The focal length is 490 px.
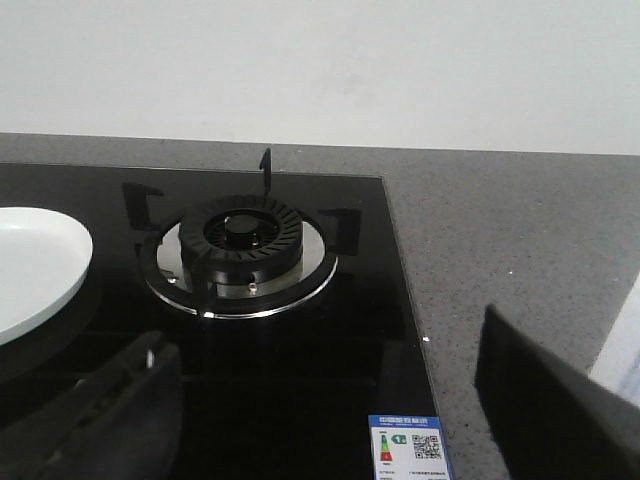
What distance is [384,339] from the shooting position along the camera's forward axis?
376mm

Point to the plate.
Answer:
(35, 266)

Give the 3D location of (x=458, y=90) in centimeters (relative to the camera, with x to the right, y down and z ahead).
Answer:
(18.9, -18.4, 66.0)

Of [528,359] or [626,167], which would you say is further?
[626,167]

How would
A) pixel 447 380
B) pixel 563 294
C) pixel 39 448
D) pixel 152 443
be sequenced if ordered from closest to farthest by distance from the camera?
pixel 39 448 → pixel 152 443 → pixel 447 380 → pixel 563 294

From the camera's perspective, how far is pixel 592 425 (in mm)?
73

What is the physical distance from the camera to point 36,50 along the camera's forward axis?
0.623 meters

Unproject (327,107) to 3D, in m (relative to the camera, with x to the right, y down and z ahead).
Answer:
(0.014, -0.165, 0.672)

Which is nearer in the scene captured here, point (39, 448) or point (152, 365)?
point (39, 448)

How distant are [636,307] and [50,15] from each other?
70.3cm

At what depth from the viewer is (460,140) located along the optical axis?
2.288 feet

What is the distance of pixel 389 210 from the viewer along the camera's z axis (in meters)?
0.543

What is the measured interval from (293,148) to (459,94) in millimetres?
234

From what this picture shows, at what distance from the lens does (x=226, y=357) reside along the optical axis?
0.356m

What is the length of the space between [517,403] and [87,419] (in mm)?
75

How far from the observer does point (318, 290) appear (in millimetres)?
417

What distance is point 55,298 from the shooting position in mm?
369

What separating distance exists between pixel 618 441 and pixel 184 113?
0.672 metres

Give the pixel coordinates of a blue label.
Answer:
(409, 444)
